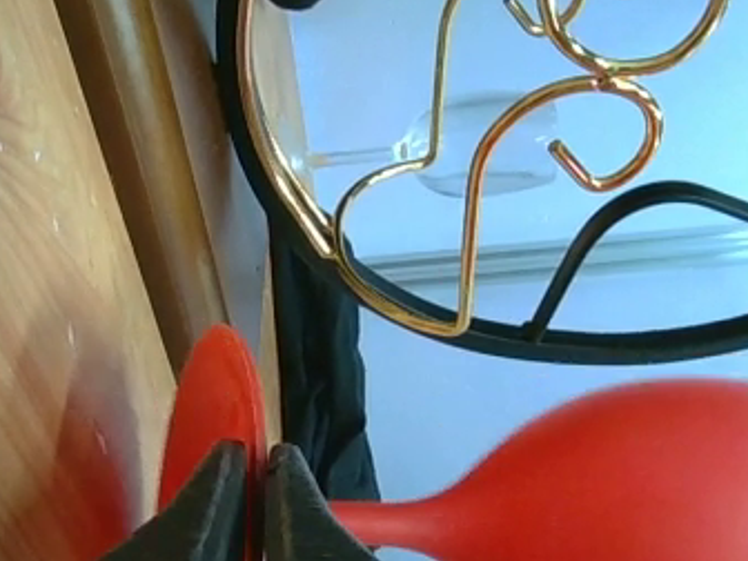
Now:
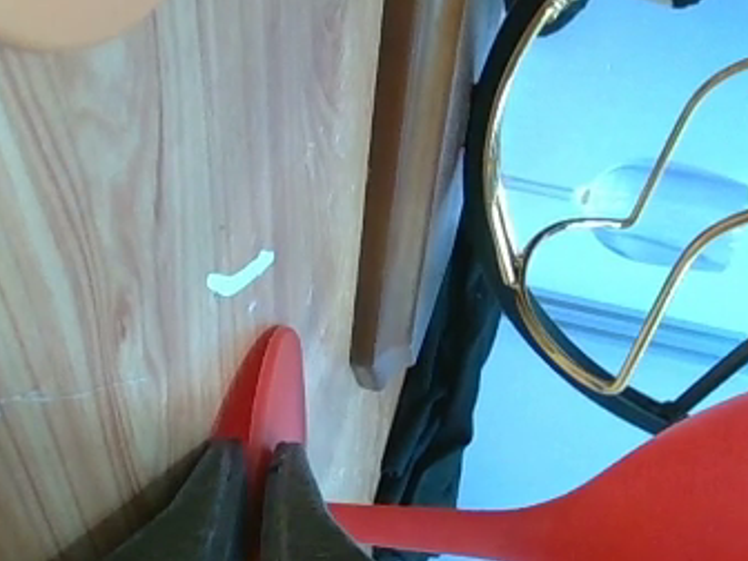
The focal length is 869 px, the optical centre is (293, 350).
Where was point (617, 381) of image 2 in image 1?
[459, 320]
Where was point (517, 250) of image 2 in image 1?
[325, 220]
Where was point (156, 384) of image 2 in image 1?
out of view
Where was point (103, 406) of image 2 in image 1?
out of view
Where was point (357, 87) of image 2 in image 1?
[47, 93]
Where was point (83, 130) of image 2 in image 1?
out of view
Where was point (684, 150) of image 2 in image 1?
[486, 80]
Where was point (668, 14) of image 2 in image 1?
out of view
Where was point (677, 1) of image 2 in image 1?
out of view
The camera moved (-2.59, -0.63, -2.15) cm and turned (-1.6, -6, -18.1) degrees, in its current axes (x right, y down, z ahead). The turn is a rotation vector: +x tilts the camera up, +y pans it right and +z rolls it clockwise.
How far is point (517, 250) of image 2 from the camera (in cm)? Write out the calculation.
Same point in image 1: (325, 220)
Lens distortion: small
With the camera's turn undone = (325, 220) rotated by (1.6, 6, 18.1) degrees = (459, 225)
Shift in x = 459 - 517 = -58 px
Pixels from centre = 459 - 293 = 166 px
Depth = (focal length * move right - pixels from centre * move ahead) / shift = (869 * (-2.59) - 166 * (-2.15)) / (-58) = (-2250.71 - (-356.9)) / (-58) = -1893.81 / (-58) = 32.7 cm
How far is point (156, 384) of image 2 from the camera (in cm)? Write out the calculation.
Same point in image 1: out of view, so can't triangulate
Estimated depth ≈ 11.5 cm
